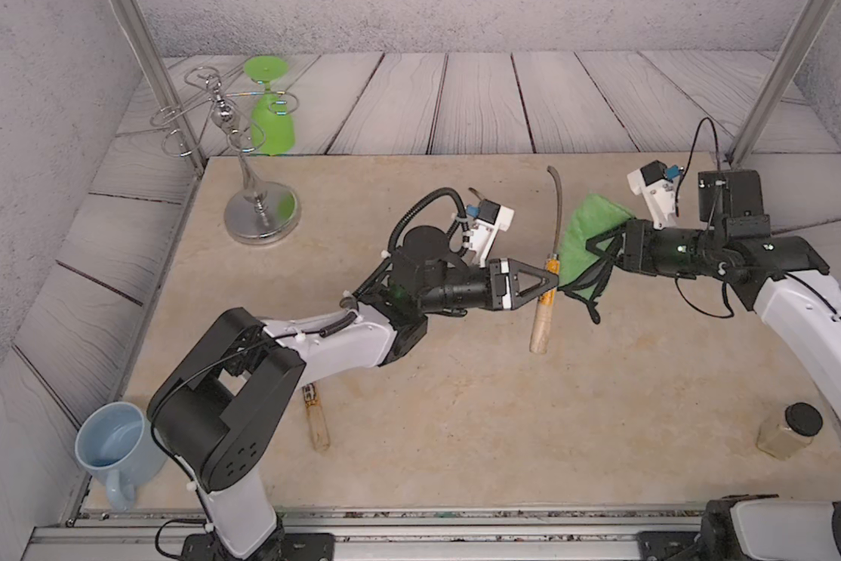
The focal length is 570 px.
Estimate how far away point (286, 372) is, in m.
0.48
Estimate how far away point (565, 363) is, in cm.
94.0
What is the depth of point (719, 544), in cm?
66.2
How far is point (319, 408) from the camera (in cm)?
87.6
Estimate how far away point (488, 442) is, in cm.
85.7
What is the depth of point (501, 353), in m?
0.95
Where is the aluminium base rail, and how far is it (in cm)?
(548, 556), 75.9 cm
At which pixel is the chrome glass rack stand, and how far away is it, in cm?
(266, 214), 113.5 cm
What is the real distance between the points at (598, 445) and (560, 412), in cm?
7.0
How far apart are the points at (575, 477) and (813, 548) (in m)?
0.34
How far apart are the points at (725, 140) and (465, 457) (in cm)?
87.7
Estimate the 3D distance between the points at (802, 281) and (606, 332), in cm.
46.8
